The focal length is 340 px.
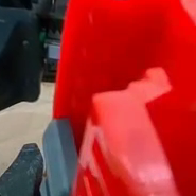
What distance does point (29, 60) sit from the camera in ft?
0.617

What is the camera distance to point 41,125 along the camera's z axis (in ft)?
0.950

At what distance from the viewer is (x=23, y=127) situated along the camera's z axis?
28.5 centimetres

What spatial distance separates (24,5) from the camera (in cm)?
19.9

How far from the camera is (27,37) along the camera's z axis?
180 mm

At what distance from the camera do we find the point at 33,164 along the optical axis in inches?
3.53

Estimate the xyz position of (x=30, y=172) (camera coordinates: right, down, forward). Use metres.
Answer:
(-0.017, 0.019, 0.084)

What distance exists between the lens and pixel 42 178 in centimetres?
7.9

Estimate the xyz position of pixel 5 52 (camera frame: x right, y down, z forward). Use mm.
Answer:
(-47, -23, 170)

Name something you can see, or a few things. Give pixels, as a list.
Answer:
- small red knife [185,120]

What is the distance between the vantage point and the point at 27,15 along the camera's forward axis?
0.576 ft
